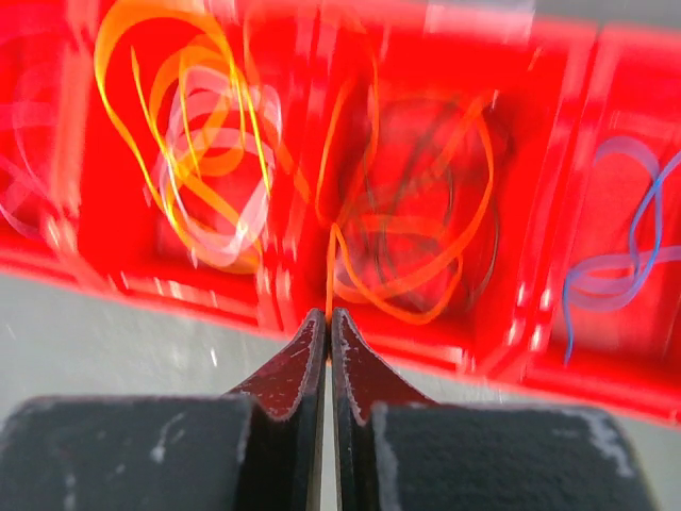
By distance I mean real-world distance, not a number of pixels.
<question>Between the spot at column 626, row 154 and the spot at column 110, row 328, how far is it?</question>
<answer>approx. 0.368 m</answer>
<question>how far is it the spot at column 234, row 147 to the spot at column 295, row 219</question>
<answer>approx. 0.097 m</answer>
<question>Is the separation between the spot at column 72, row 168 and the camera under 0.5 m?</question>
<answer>yes</answer>
